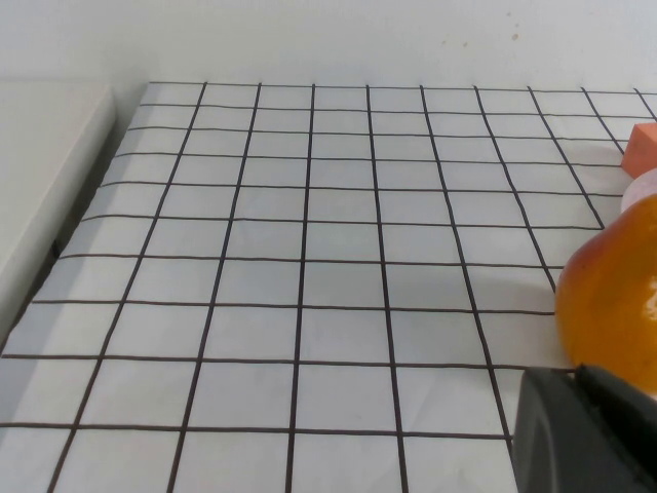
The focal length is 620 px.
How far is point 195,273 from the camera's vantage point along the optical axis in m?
0.405

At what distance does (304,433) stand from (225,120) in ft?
1.069

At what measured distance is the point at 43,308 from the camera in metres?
0.377

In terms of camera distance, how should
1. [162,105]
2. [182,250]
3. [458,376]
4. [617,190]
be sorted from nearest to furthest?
1. [458,376]
2. [182,250]
3. [617,190]
4. [162,105]

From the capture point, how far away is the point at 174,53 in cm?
58.5

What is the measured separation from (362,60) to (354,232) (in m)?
0.228

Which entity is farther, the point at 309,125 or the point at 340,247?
the point at 309,125

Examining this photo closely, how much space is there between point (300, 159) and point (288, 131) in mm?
46

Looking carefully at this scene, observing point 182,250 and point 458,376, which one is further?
point 182,250

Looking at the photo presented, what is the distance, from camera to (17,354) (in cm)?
35.1

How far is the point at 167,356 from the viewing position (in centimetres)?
35.4

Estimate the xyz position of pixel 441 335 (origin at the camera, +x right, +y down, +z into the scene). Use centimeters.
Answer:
(6.6, 5.0, 37.4)

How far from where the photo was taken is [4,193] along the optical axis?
1.476 feet

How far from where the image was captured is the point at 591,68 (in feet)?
2.008

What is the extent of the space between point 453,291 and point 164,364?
7.19 inches

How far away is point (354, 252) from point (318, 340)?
0.273 ft

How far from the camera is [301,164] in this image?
508mm

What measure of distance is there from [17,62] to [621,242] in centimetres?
54.1

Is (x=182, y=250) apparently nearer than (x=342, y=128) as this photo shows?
Yes

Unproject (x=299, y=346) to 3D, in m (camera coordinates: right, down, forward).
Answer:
(-0.018, 0.055, 0.363)

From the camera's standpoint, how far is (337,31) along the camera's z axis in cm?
57.6

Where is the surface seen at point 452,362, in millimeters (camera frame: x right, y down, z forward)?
(70, 63, 359)

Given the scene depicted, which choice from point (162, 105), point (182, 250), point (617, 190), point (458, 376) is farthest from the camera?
point (162, 105)
